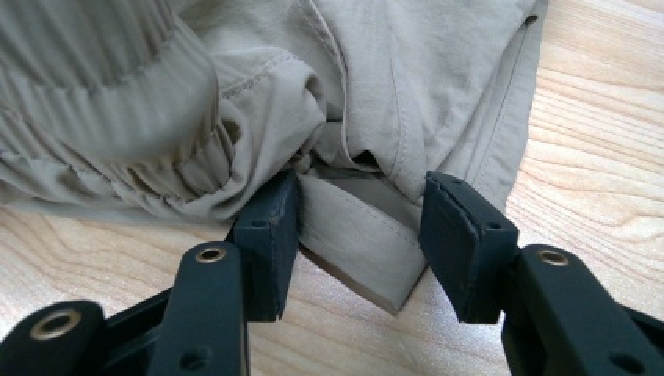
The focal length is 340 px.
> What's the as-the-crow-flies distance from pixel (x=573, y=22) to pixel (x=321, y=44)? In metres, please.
0.145 m.
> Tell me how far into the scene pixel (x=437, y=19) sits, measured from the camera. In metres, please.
0.109 m.
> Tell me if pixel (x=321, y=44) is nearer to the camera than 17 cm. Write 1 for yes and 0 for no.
1
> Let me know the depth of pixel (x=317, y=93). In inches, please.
3.5 in.
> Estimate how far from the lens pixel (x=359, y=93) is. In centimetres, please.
8.9 cm.
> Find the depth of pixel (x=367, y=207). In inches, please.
3.9 in.
